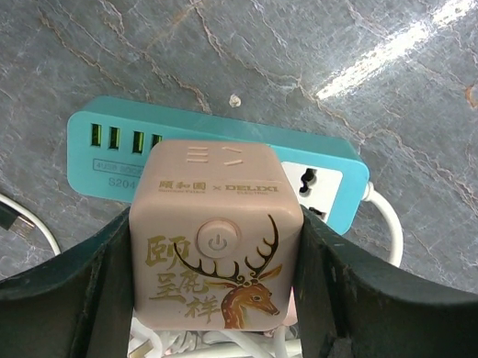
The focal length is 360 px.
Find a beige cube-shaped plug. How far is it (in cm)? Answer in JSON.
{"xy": [215, 215], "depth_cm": 11.0}
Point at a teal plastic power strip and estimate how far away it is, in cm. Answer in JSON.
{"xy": [113, 134], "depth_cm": 18.7}
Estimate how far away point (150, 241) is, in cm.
11.2
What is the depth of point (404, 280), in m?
0.071
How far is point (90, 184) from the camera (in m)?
0.196
